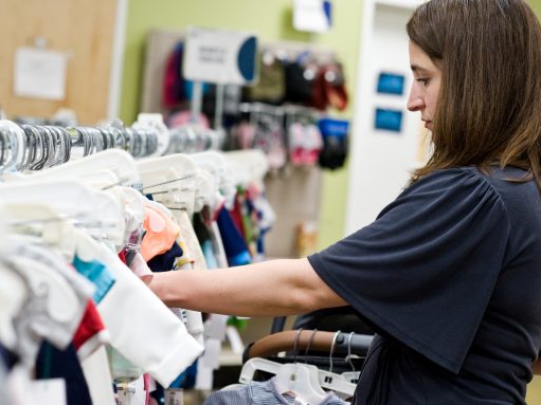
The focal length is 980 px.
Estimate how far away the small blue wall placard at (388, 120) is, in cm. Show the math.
Endpoints: (374, 120), (402, 120)
Physical size: about 23.7 cm
Apparent size = 402 - 374 = 28 px
Distance from the camera = focal length * physical size / apparent size = 980 * 23.7 / 28 = 829.5 cm
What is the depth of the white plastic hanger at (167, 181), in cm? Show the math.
Endpoints: (140, 178), (197, 178)
Physical size: about 14.7 cm
Apparent size = 197 - 140 = 57 px
Distance from the camera = focal length * physical size / apparent size = 980 * 14.7 / 57 = 252.7 cm
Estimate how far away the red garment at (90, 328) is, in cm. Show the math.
Endpoints: (90, 300), (83, 358)
Physical size: about 8.6 cm
Apparent size = sqrt((90 - 83)^2 + (358 - 300)^2) = 58 px
Distance from the camera = focal length * physical size / apparent size = 980 * 8.6 / 58 = 145.3 cm
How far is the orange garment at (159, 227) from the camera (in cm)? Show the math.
Endpoints: (152, 202), (146, 262)
Physical size: about 13.2 cm
Apparent size = sqrt((152 - 146)^2 + (262 - 202)^2) = 60 px
Distance from the camera = focal length * physical size / apparent size = 980 * 13.2 / 60 = 215.6 cm
